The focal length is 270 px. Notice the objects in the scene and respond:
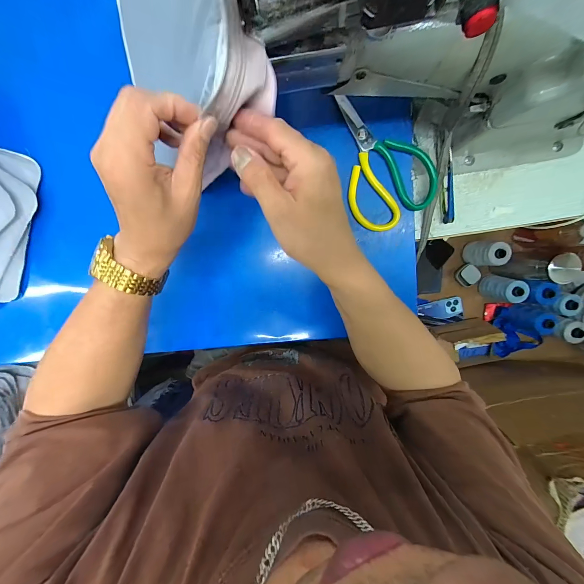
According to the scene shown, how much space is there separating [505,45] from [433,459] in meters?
0.350

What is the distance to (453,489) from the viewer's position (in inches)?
8.30

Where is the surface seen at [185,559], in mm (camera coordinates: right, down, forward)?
(-65, 164, 167)

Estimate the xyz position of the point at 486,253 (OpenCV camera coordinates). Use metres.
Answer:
(0.501, -0.100, 0.703)

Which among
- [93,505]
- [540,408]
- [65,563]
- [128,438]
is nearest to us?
[65,563]

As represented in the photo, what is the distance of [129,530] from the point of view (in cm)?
18.5

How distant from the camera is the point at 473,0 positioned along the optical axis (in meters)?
0.142

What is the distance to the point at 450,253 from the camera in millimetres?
799

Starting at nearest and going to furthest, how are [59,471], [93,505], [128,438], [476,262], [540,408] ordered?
[93,505] < [59,471] < [128,438] < [540,408] < [476,262]

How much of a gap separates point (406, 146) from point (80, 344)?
42.3 cm

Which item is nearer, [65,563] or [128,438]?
[65,563]

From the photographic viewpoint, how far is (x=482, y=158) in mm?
365

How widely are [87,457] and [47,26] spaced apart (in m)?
0.605

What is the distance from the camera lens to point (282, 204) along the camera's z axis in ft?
0.662

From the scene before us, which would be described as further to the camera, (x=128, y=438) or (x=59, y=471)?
(x=128, y=438)

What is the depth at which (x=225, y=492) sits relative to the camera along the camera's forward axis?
0.687 feet

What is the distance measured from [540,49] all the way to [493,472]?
34.6cm

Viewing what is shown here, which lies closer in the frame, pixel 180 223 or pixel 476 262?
pixel 180 223

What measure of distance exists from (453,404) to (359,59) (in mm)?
326

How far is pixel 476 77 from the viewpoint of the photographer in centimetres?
23.9

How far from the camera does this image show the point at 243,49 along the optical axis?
0.625ft

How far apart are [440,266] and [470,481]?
723 millimetres

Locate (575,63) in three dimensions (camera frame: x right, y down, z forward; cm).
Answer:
(22.2, -17.9, 21.4)
